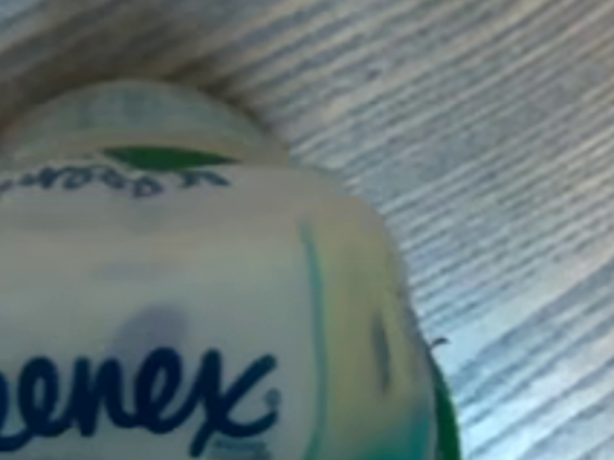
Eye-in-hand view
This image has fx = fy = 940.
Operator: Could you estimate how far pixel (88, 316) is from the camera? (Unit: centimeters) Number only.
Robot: 6.0
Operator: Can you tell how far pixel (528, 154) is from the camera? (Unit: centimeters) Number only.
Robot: 18.2
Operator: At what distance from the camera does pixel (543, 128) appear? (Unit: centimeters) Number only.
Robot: 18.1
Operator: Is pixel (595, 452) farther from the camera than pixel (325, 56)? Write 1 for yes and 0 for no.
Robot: 1
